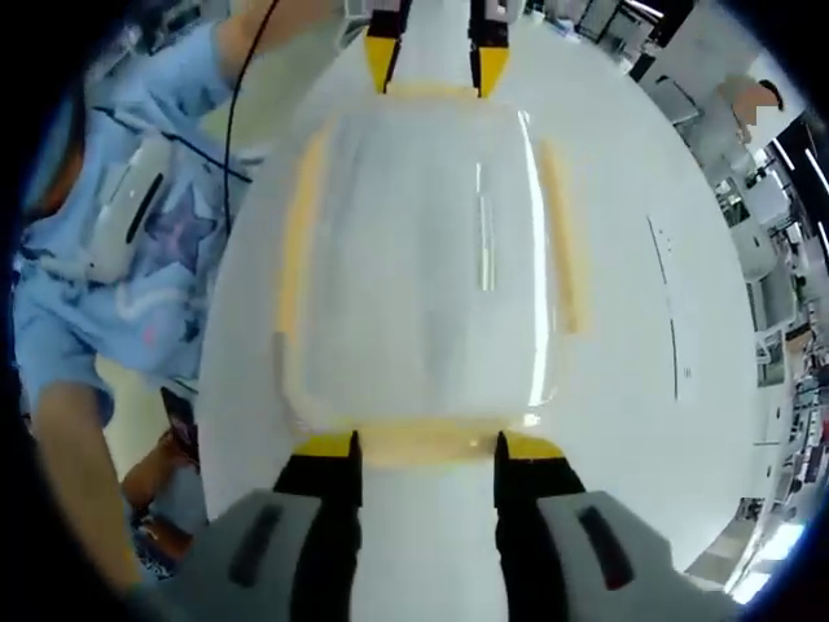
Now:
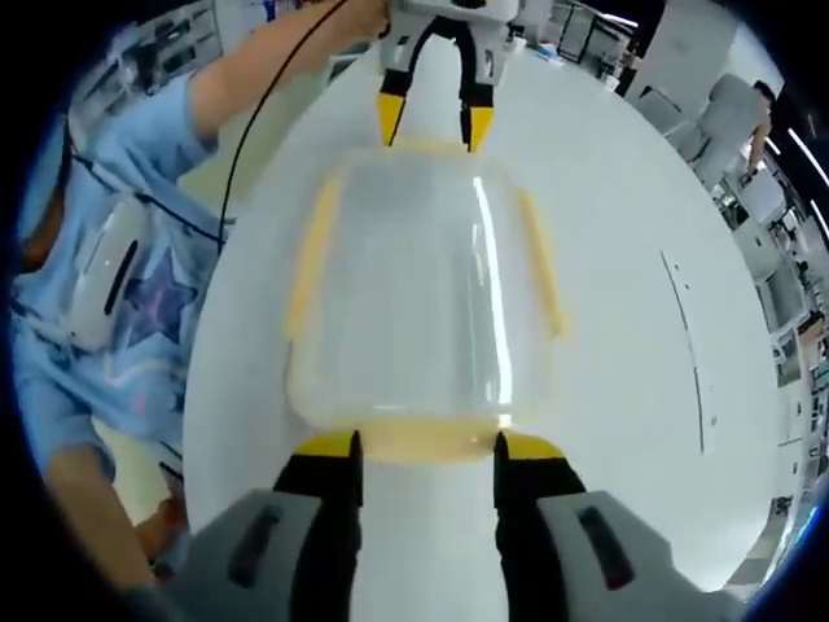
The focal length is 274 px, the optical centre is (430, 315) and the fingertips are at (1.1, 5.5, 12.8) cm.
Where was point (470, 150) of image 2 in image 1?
[481, 96]
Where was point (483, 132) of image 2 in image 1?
[496, 76]
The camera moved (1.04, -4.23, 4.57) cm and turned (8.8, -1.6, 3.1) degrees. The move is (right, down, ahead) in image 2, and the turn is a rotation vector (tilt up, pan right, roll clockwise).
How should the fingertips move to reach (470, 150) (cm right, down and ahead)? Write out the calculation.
In image 1: (481, 96)
Lens distortion: too large to triangulate
Estimated depth ≈ 19.7 cm
Right of the camera ≈ 3.4 cm
Down from the camera ≈ -13.7 cm
From the fingertips = (right, down, depth) - fingertips = (3.4, -13.7, 19.7) - (1.1, 5.5, 12.8) = (2.3, -19.2, 6.9) cm
Would the fingertips close on that exact spot? no
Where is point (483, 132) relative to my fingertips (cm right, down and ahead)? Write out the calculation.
In image 1: (496, 76)
Lens distortion: too large to triangulate
Estimated depth ≈ 18.5 cm
Right of the camera ≈ 4.4 cm
Down from the camera ≈ -15.0 cm
From the fingertips = (right, down, depth) - fingertips = (4.4, -15.0, 18.5) - (1.1, 5.5, 12.8) = (3.3, -20.5, 5.7) cm
Would the fingertips close on that exact spot? no
